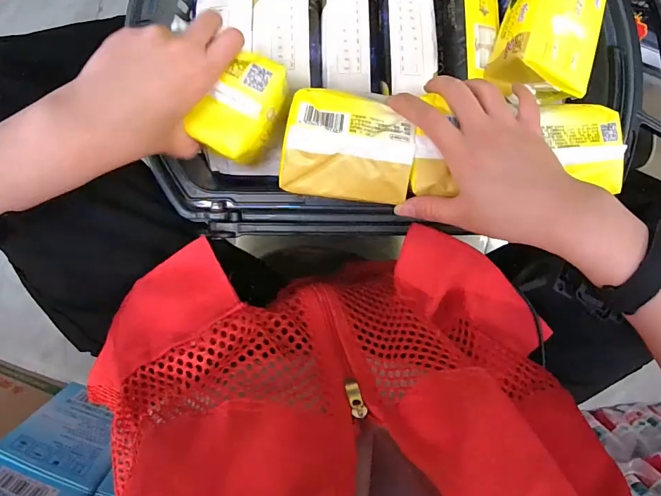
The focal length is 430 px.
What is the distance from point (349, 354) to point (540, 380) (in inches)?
5.31

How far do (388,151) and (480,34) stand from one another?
8.59 inches

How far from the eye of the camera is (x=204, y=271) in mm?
302

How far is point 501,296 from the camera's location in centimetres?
34.2

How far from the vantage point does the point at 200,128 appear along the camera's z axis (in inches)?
10.47

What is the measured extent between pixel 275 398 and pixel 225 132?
165 mm

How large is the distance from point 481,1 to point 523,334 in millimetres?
336

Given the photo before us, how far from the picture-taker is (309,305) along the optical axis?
0.311 meters

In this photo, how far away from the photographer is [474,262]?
1.114ft

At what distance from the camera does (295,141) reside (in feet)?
0.928

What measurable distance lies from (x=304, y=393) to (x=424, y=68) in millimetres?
323

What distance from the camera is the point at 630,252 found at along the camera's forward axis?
211 millimetres

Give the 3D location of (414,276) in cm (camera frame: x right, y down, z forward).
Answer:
(6.5, 2.2, 32.9)

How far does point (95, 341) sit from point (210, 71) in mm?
267

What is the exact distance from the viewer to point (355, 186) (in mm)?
298

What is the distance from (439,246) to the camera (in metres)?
0.333

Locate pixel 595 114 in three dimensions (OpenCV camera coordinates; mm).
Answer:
(213, -104, 289)

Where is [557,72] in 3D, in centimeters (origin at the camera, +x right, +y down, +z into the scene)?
(19.4, -14.7, 31.1)
